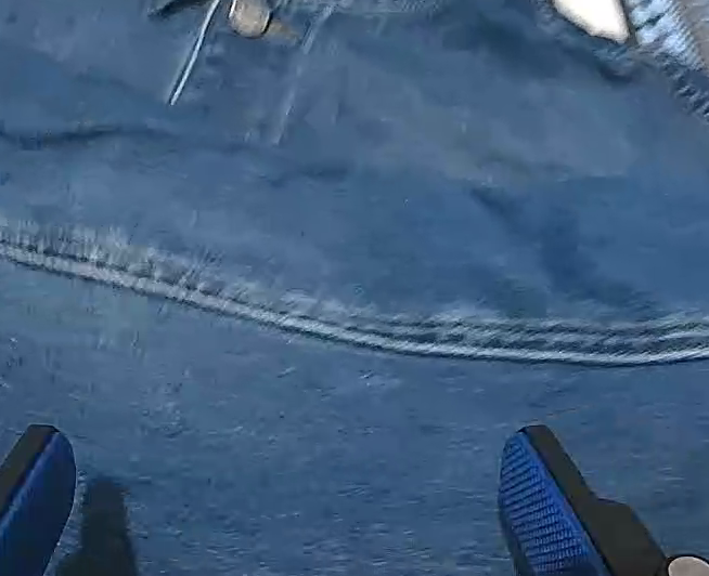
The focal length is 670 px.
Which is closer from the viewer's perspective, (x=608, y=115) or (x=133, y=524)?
(x=133, y=524)

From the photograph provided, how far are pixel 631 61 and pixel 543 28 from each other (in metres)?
0.039

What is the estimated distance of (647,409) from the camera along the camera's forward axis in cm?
15.0

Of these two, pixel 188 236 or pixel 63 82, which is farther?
pixel 63 82

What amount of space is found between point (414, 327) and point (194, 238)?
0.234ft

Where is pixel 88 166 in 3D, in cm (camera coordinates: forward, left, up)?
(21.2, 9.0, 4.2)

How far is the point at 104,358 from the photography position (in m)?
0.171

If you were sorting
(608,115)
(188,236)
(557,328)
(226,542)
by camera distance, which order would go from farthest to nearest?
(608,115), (188,236), (557,328), (226,542)

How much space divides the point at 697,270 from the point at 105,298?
0.554 ft

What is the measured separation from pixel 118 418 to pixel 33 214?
80 millimetres

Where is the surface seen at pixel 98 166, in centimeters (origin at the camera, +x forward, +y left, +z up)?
(21.2, 8.6, 4.1)

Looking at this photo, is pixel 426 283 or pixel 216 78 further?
pixel 216 78

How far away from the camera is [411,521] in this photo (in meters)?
0.145

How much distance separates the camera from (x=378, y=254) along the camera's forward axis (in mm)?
201

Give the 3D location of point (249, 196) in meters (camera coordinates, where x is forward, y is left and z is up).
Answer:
(0.213, 0.034, 0.030)

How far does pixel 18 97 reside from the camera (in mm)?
229

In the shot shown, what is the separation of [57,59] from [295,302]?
154 millimetres

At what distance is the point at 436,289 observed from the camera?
0.619 ft

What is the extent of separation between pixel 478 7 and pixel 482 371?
6.24 inches

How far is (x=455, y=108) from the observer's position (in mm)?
235

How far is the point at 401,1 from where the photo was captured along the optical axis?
0.259 m

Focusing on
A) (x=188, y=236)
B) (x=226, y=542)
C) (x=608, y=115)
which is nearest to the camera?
(x=226, y=542)

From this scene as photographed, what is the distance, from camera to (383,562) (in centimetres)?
13.9
